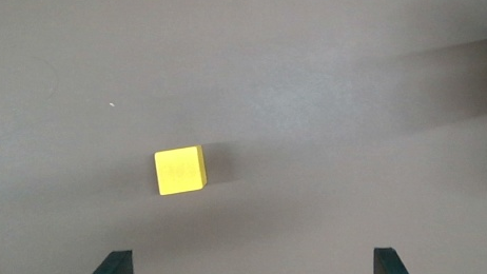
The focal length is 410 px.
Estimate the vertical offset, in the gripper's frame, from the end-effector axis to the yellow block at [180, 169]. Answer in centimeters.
The gripper should go 4.5 centimeters down.
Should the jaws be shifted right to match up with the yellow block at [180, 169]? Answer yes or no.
No
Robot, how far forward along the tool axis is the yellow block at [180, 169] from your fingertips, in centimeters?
The yellow block at [180, 169] is 30.2 centimeters ahead.
